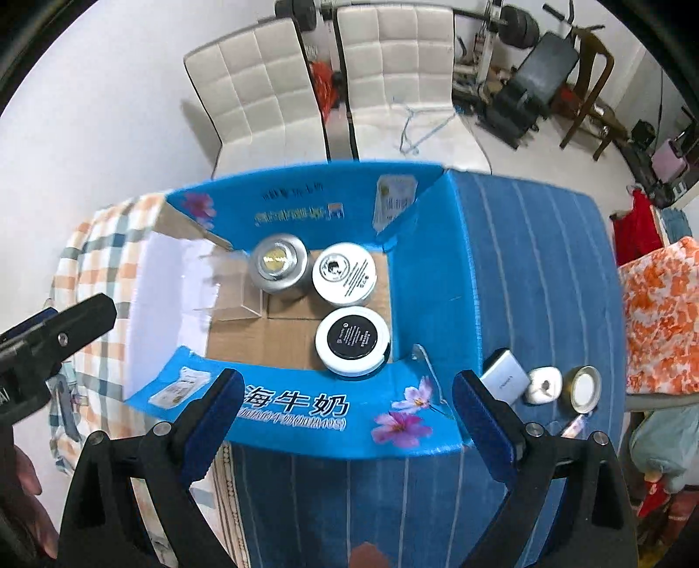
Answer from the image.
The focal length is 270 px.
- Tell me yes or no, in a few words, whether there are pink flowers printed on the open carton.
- Yes, pink flowers are printed on it.
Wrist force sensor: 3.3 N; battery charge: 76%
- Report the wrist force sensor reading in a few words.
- 3.3 N
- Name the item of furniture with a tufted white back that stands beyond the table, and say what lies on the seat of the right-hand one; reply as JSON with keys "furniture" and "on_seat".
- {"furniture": "chair", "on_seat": "light blue cord"}
- How far do you reckon the surface at (447, 348) is from the silver tin seen at (278, 266)?
- In the real scene, the surface at (447, 348) and the silver tin seen at (278, 266) are separated by 19.0 cm, point to point.
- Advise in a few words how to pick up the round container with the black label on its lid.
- Grip its sides from above, keeping it level.
